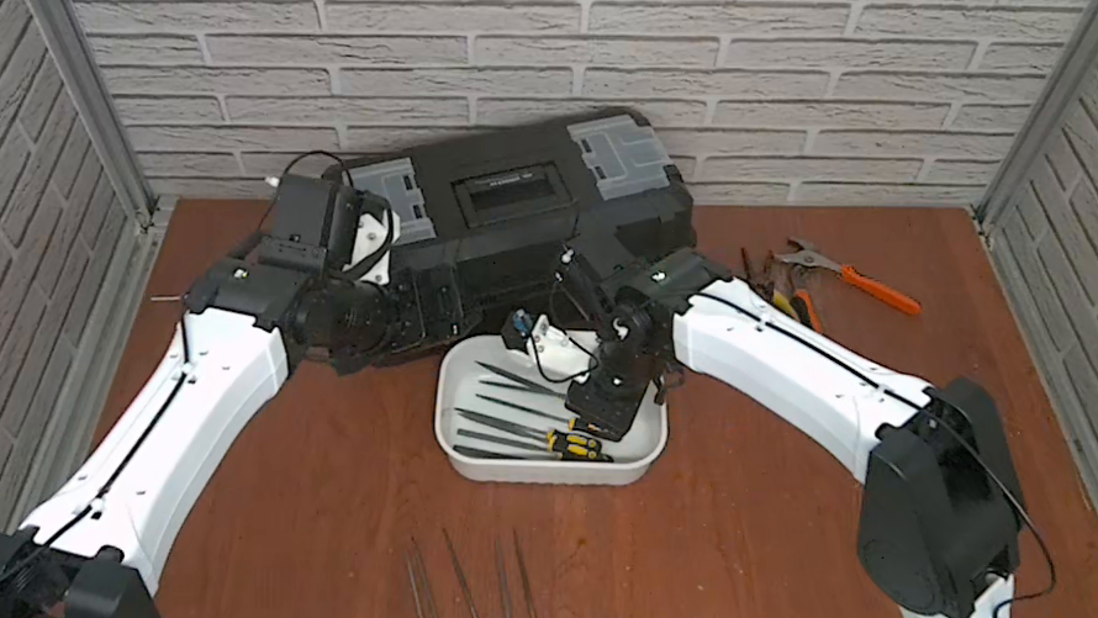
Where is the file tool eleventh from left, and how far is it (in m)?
(568, 450), 0.970 m
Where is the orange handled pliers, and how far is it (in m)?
(800, 258), 1.166 m
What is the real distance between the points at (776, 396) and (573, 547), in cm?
38.7
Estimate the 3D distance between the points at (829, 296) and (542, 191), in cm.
40.6
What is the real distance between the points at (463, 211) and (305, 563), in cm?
40.4
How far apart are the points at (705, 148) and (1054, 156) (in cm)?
44.3
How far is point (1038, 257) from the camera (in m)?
1.176
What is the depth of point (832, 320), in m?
1.124
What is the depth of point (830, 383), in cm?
58.8
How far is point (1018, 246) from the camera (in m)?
1.227
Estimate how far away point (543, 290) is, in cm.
100.6
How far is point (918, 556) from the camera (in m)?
0.527
